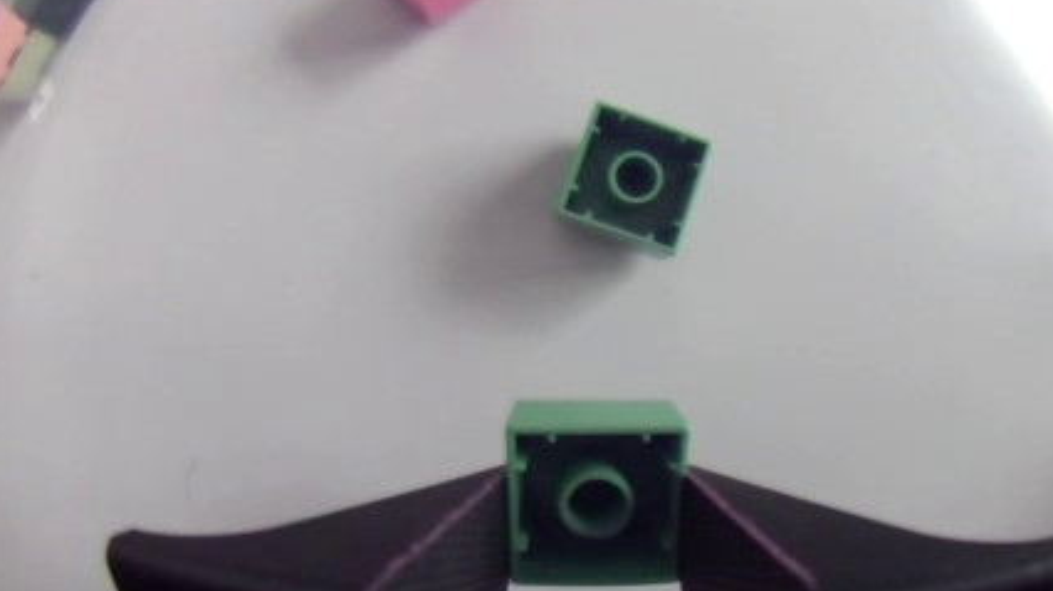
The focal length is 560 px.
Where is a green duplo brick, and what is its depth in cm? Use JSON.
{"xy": [636, 169], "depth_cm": 13.9}
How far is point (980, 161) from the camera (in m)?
0.164
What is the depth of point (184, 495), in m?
0.152
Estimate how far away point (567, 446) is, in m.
0.097
